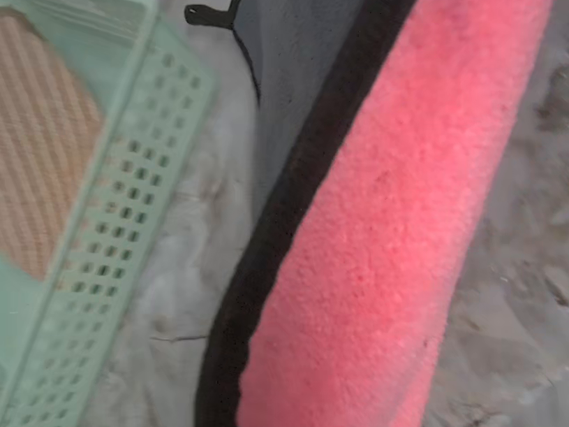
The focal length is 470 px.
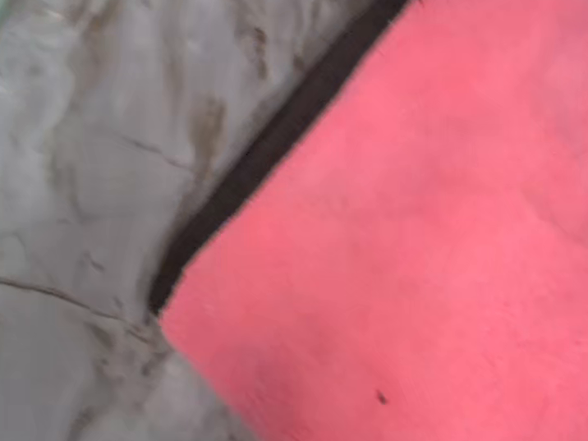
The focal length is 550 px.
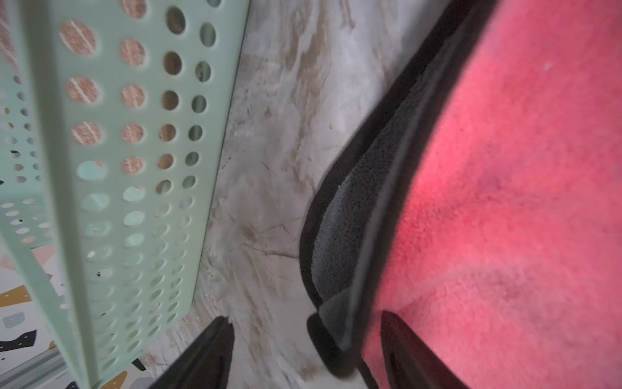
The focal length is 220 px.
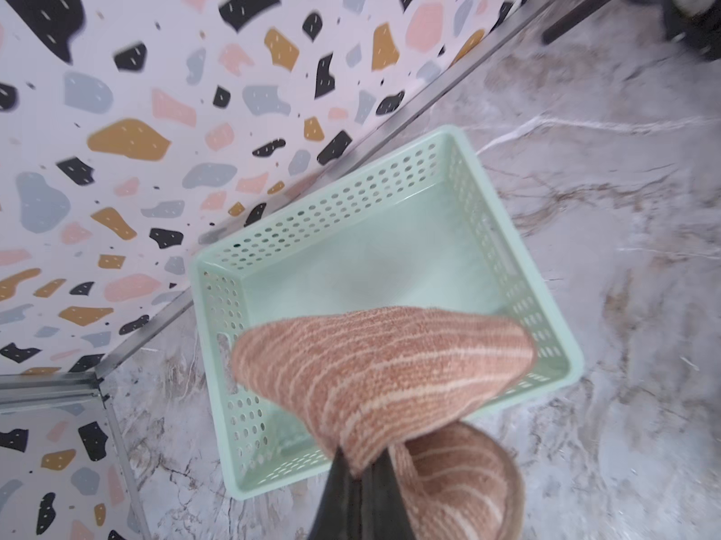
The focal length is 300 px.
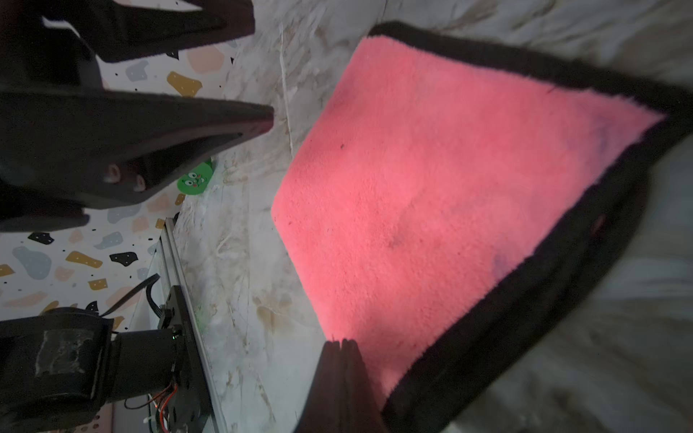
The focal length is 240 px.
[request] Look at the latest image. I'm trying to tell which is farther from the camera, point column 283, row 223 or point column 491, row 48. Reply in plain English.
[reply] Point column 283, row 223 is further away.
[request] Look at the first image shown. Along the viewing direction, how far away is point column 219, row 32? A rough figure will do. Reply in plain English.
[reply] Maybe 401mm.
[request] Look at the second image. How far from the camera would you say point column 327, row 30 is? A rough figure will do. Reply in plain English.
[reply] Roughly 171mm.
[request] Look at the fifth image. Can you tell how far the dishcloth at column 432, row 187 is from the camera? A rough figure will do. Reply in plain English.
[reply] It's roughly 105mm from the lens.
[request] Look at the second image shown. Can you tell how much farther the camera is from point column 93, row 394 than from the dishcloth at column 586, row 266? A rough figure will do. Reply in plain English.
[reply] Something like 54mm.
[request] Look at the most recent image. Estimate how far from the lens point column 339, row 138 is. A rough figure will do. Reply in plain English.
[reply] Roughly 162mm from the viewpoint.
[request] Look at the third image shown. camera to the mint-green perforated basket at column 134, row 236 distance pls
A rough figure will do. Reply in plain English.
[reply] I'd say 112mm.
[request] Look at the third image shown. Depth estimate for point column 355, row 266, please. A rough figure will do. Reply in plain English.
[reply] That's 111mm.
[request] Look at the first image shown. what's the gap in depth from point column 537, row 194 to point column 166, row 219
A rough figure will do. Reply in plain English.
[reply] Point column 166, row 219 is farther by 124mm.
